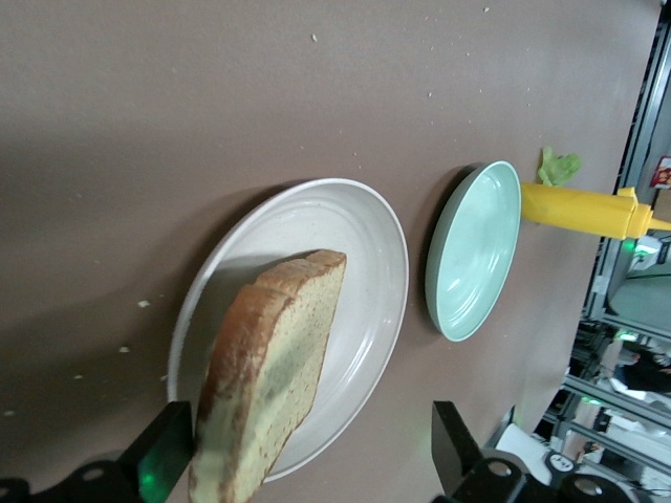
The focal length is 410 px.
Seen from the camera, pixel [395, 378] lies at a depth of 16.6 inches.
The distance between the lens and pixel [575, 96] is 25.5 inches.
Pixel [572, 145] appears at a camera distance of 28.1 inches.
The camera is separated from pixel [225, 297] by 8.7 inches.
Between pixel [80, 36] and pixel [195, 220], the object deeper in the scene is pixel [195, 220].
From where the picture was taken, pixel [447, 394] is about 21.7 inches away.
